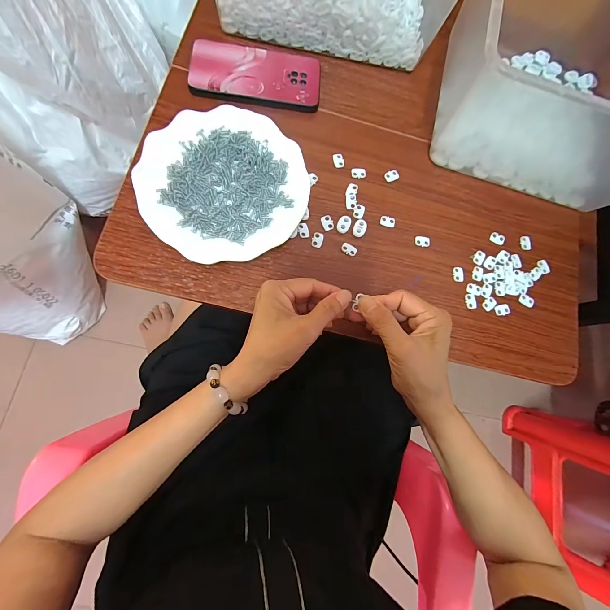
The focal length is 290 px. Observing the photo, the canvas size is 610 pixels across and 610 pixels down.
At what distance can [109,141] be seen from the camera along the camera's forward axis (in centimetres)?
59.2

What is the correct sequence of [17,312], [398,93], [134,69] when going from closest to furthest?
[398,93] < [134,69] < [17,312]

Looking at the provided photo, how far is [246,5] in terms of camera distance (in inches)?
13.91

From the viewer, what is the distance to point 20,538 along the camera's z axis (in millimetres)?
226

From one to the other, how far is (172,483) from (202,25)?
59.5cm

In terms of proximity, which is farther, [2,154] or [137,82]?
[137,82]

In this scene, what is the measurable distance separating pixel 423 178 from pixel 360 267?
0.509 ft

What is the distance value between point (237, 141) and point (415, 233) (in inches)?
9.63

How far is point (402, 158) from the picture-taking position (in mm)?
381

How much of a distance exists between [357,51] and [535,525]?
59.0 centimetres

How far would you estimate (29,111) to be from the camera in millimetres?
530

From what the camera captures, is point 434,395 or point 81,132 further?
point 81,132

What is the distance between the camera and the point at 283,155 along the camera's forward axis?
342 millimetres

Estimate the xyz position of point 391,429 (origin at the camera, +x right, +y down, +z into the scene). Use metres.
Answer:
(0.137, 0.197, 0.452)

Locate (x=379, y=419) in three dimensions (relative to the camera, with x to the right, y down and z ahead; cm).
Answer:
(11.6, 17.9, 44.8)

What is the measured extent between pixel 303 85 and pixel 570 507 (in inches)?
56.95

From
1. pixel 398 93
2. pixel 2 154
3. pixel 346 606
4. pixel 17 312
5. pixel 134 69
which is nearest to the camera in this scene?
pixel 346 606

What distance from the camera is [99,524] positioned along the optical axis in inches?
9.29

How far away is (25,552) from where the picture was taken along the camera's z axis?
21.5 cm

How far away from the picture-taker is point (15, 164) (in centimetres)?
48.8

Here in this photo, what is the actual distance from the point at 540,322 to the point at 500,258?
0.314ft

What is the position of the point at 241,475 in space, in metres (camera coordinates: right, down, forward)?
(-0.080, 0.215, 0.361)

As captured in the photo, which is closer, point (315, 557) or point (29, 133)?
point (315, 557)
